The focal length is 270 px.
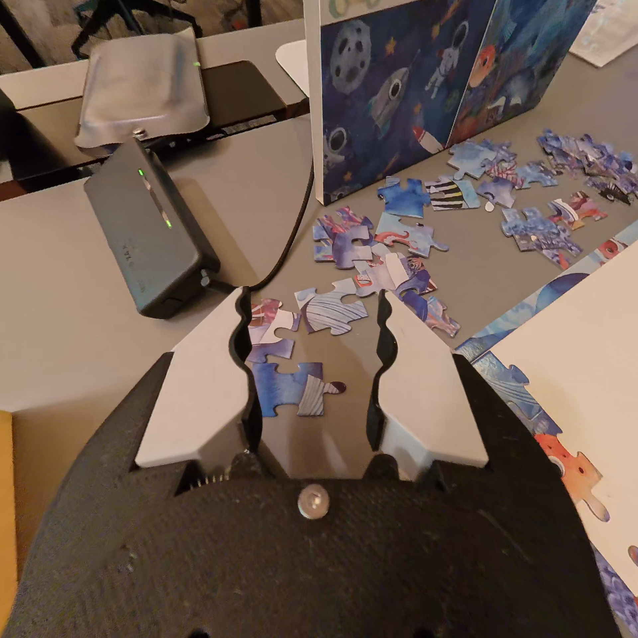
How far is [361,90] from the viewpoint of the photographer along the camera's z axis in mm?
178

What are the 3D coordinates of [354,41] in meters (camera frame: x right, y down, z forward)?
(0.021, -0.160, 0.154)

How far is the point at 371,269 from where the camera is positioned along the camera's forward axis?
0.212 metres

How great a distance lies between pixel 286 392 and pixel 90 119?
28.9cm

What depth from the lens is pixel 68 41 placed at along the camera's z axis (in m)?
1.468

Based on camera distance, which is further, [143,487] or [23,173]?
[23,173]

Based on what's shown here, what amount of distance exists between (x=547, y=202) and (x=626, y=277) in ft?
0.296

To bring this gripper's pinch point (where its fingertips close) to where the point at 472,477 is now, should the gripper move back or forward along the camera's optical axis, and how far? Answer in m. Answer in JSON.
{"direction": "back", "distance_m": 0.095}

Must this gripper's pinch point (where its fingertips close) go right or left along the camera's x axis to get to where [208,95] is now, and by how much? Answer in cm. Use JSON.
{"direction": "left", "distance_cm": 11.7}

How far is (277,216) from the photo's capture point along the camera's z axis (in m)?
0.229

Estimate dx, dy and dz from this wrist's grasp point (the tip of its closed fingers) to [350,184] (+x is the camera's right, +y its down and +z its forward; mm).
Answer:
(27, -103, 81)

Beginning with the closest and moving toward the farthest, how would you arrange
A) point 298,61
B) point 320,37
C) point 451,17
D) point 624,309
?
1. point 320,37
2. point 451,17
3. point 624,309
4. point 298,61

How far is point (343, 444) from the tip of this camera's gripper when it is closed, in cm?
9.3

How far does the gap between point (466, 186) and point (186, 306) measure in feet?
0.887

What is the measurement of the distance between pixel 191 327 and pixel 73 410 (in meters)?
0.081

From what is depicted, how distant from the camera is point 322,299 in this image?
201 millimetres

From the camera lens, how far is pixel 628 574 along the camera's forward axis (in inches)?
5.76

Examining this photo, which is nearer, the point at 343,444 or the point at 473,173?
the point at 343,444

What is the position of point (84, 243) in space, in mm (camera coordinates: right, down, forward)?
(-180, -58, 206)

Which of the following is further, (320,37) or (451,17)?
(451,17)

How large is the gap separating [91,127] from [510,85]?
1.270 feet

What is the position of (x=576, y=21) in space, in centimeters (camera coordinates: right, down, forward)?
(23.8, -27.5, 24.7)

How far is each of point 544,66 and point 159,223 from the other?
0.393 meters

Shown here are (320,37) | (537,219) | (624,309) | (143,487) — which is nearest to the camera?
(143,487)

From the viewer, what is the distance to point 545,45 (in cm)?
24.7

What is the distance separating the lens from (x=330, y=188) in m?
0.223

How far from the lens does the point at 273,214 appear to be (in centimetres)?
22.9
